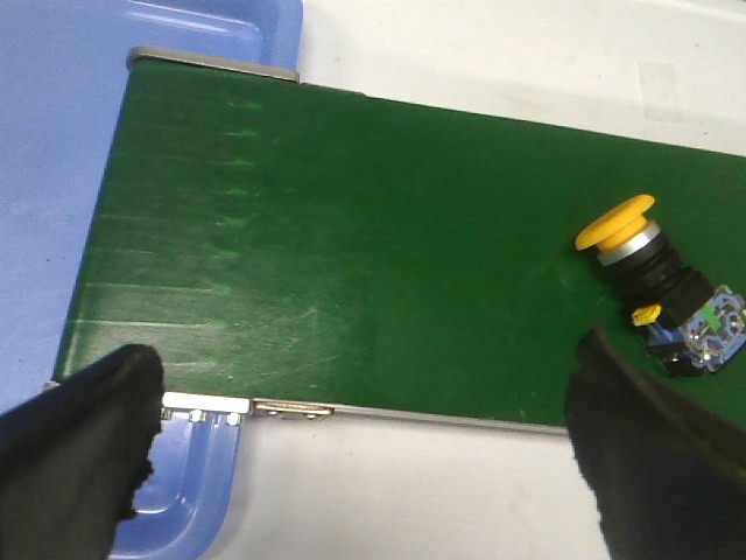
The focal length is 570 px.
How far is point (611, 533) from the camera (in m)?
0.088
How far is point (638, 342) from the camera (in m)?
0.269
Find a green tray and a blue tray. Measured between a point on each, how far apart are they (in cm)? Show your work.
Green tray: at (315, 244), depth ≈ 25.6 cm
Blue tray: at (63, 53), depth ≈ 33.0 cm
Difference in the image plane ≈ 18.7 cm
Depth difference = 33.0 - 25.6 = 7.4 cm
Distance = √(difference in the image plane² + depth difference²) = √(18.7² + 7.4²) = 20.1 cm
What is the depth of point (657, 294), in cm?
25.9
